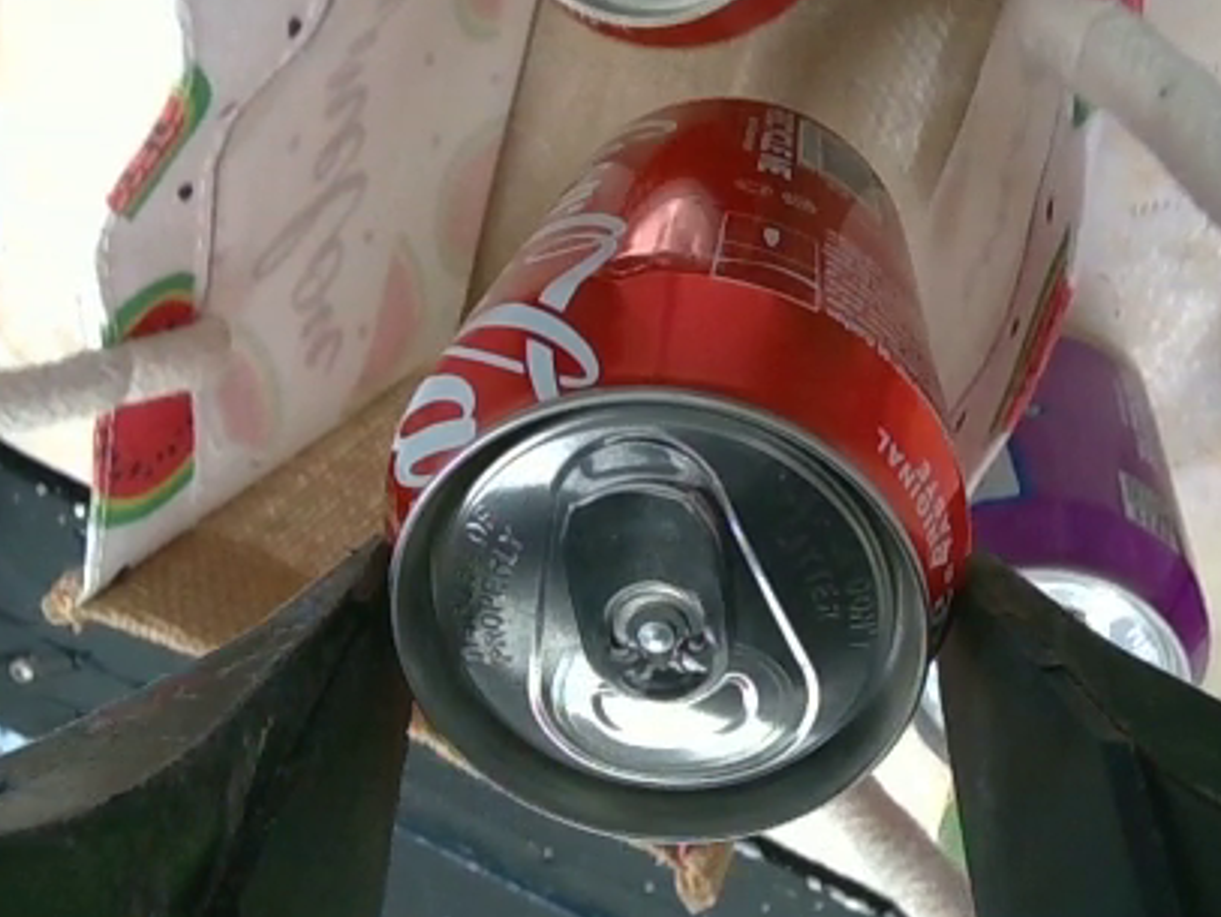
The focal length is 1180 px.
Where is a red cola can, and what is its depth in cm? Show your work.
Pixel: (681, 521)
Edge pixels: (392, 469), (957, 469)
Size in pixels = 957 - 392 = 565 px
Real size ≈ 5.8 cm
Distance = focal length · real size / size in pixels = 1180 · 5.8 / 565 = 12.1 cm
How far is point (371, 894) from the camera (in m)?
0.114
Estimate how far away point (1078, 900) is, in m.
0.092
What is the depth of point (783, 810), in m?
0.128
